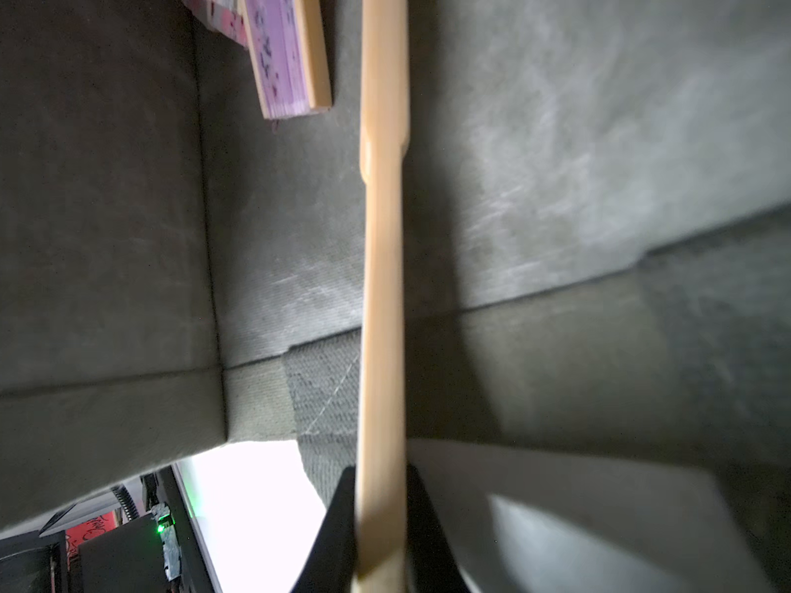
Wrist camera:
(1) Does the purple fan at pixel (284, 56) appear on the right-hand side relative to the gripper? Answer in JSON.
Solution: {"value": false}
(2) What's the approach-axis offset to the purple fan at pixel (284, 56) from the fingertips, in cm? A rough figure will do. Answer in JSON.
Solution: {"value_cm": 6}
